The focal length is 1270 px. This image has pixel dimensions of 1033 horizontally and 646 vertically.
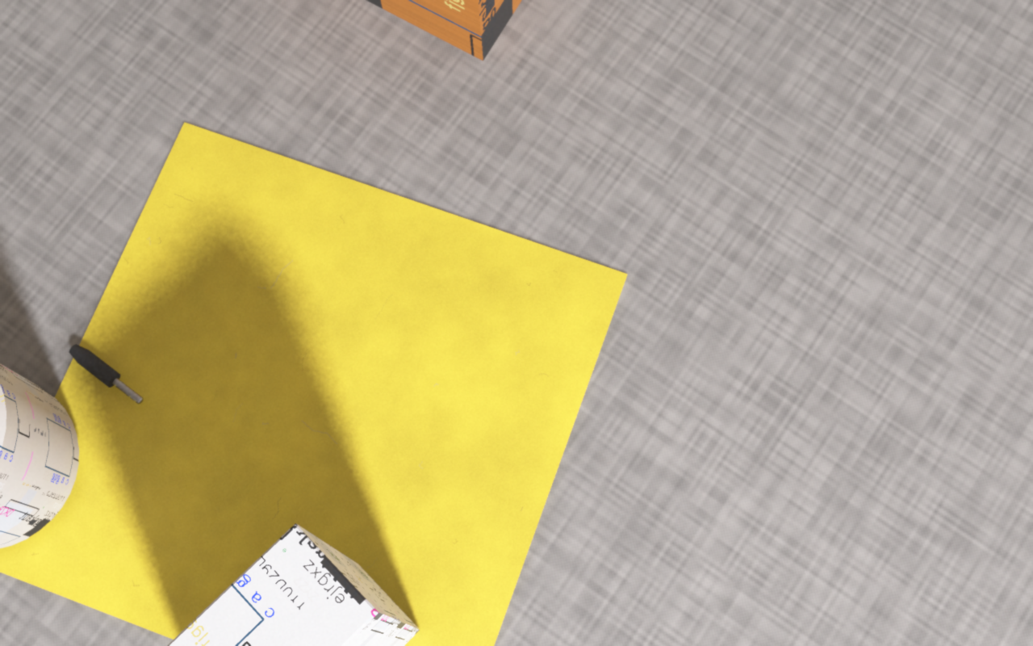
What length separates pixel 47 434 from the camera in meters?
0.59

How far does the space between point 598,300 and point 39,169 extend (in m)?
0.30

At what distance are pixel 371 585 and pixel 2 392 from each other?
17.9 centimetres

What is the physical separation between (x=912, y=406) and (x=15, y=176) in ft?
1.58

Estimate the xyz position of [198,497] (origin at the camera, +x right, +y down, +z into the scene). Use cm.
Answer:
(-15.6, 8.6, 62.7)

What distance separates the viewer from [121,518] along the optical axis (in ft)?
2.05

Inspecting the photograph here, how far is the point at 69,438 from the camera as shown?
61.8 cm

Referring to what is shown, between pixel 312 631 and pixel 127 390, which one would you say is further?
pixel 127 390

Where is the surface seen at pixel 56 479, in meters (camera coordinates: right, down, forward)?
(-0.217, 0.074, 0.601)

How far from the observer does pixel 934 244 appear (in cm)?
65.9

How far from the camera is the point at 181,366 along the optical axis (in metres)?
0.65

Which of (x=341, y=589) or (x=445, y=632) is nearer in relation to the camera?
(x=341, y=589)

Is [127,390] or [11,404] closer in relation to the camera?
[11,404]

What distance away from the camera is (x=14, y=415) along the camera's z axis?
0.55 metres

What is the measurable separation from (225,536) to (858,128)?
1.275ft

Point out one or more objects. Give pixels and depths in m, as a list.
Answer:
- plug (102, 371): 0.636 m

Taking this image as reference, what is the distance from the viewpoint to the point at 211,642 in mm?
442

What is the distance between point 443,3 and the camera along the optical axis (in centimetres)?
65.2
